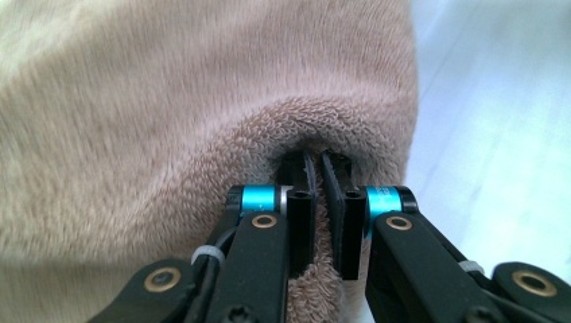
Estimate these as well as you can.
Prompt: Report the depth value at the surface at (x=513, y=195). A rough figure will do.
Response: Roughly 15 centimeters.

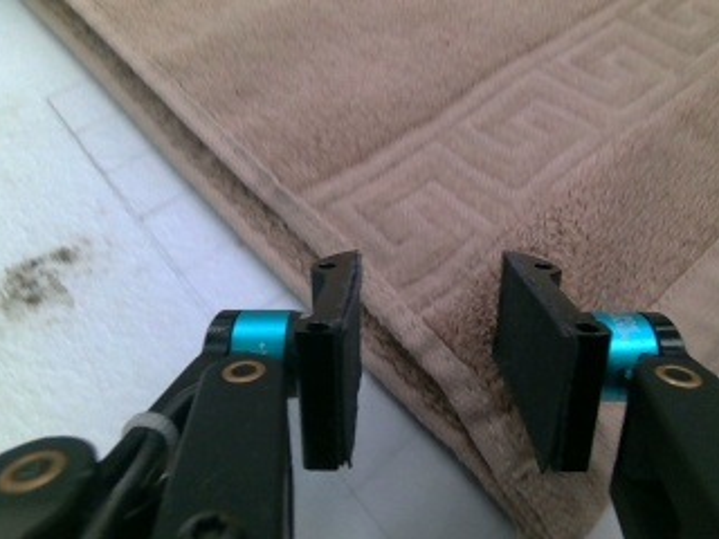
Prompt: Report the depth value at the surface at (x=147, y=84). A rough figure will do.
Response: Roughly 16 centimeters.

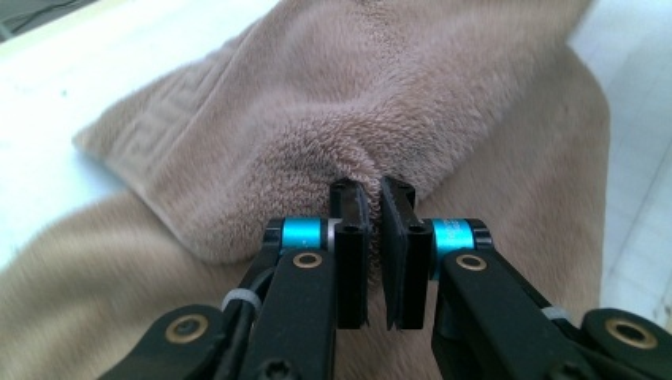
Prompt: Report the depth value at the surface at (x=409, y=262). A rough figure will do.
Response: Roughly 8 centimeters.

